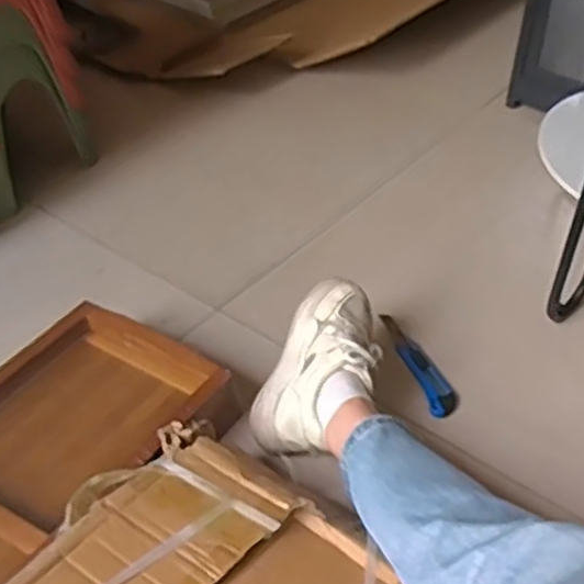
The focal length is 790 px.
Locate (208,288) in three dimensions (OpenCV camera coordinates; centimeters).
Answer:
(-12.8, -0.2, 123.6)

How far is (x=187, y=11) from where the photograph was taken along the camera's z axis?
188.4 cm

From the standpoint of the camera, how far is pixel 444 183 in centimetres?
147.1

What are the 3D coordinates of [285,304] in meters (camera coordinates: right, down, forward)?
(-0.008, 0.022, 1.208)

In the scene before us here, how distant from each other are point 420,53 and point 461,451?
3.590ft

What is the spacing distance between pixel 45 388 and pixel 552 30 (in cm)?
113.4

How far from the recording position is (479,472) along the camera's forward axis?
3.175 feet

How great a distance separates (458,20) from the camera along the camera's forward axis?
191.8cm

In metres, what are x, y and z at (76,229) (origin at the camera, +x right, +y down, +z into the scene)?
(-0.355, -0.098, 1.350)

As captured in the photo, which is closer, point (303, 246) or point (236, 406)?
point (236, 406)

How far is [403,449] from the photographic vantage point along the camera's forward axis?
2.615 feet

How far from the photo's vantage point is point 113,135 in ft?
5.17

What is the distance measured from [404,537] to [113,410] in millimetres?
422

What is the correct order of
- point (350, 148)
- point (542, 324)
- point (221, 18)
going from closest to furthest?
point (542, 324)
point (350, 148)
point (221, 18)

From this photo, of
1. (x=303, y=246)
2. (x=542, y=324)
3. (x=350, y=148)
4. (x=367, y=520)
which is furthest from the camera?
(x=350, y=148)

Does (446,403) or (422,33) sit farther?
(422,33)

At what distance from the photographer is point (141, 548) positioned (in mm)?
735

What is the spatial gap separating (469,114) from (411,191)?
11.22 inches

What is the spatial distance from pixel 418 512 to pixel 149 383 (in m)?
0.42

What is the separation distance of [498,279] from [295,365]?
46.5 cm

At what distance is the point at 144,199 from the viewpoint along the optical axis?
1.42m

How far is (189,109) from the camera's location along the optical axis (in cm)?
164.6

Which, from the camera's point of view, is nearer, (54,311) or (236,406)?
(236,406)
